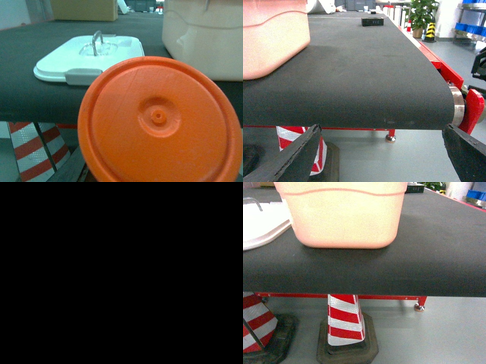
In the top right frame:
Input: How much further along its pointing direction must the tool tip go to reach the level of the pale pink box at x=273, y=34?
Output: 23.2cm
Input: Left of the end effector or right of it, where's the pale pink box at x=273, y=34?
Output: left
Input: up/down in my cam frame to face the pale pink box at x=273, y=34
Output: up
